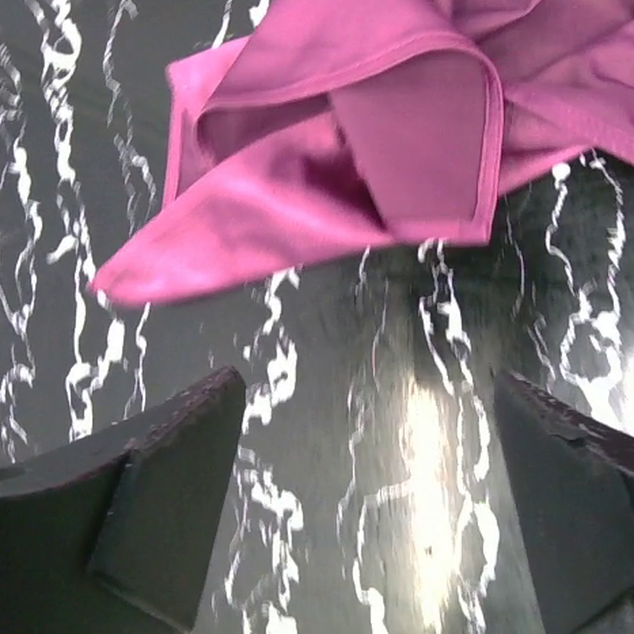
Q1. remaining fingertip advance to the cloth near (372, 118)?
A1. 4.7 inches

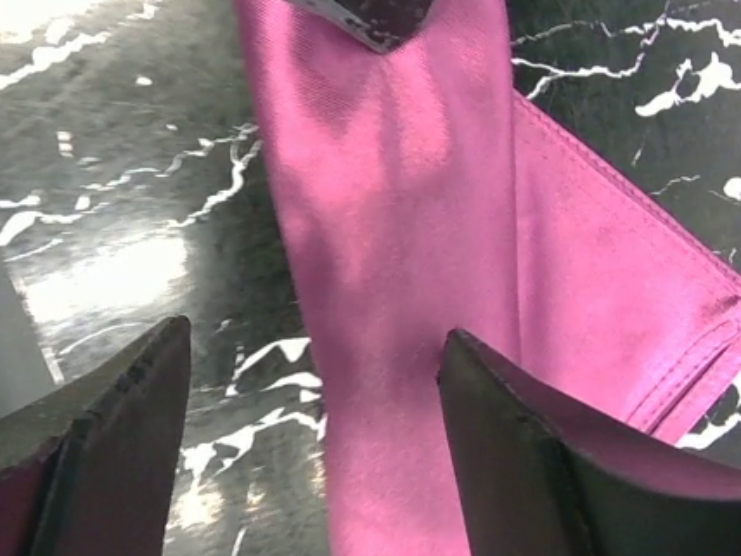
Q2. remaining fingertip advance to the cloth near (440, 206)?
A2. 1.2 inches

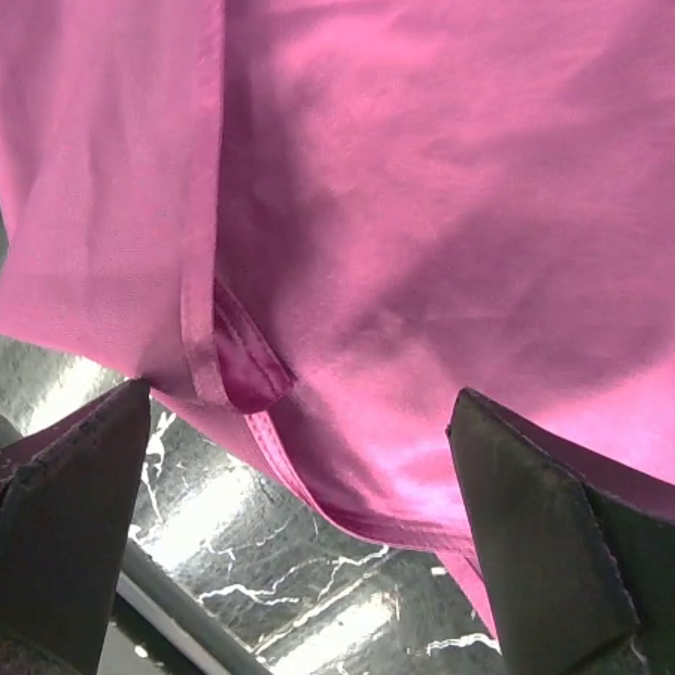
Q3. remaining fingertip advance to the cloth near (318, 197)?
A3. 2.0 inches

